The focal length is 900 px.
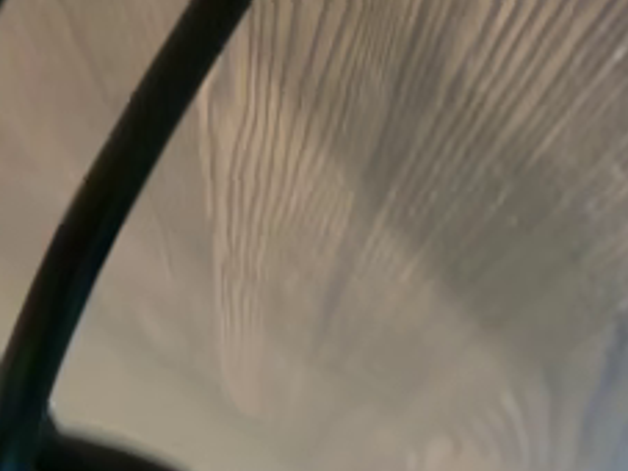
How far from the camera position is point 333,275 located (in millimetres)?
420

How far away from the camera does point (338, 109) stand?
28.7 cm

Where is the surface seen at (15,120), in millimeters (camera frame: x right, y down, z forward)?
(-192, -73, 556)

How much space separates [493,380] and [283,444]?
0.583 metres

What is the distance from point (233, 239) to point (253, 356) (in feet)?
0.744

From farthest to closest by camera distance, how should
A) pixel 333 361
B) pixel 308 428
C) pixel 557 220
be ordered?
pixel 308 428, pixel 333 361, pixel 557 220

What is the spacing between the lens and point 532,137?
23.8cm

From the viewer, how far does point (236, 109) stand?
333 mm

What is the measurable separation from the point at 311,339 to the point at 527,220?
0.912 feet

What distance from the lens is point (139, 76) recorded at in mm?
366

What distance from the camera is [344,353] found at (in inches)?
20.39

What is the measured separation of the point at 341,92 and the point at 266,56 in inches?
1.12

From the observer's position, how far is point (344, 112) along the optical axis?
28.6 centimetres

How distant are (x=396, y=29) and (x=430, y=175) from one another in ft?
0.218

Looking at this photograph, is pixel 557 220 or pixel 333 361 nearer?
pixel 557 220

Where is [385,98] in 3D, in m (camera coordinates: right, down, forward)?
(0.020, -0.040, 0.265)

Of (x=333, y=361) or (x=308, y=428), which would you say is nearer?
(x=333, y=361)

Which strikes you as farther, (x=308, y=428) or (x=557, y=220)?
(x=308, y=428)

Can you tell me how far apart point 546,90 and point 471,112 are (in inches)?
1.14

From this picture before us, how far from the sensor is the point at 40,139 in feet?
1.840

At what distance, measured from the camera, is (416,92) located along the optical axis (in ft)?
0.829

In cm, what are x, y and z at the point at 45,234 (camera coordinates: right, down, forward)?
(-25.8, -0.1, 84.3)

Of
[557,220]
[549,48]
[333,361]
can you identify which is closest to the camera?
[549,48]
